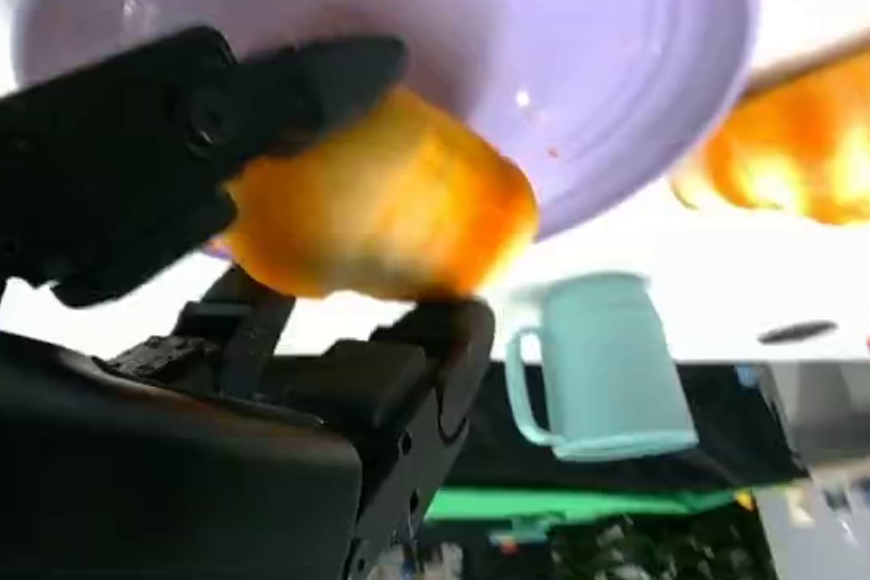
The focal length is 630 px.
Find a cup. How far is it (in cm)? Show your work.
Pixel: (615, 395)
Edges: (508, 394), (667, 354)
Span in pixels = √((667 − 508)² + (394 − 354)²) = 164 px
True span ≈ 9.2 cm
Depth = focal length × true span ÷ span in pixels = 630 × 9.2 ÷ 164 = 35.3 cm
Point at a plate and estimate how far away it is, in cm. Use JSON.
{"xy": [583, 29], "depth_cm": 17.8}
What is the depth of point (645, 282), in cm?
38.1
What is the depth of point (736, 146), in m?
0.211
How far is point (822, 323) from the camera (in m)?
0.496
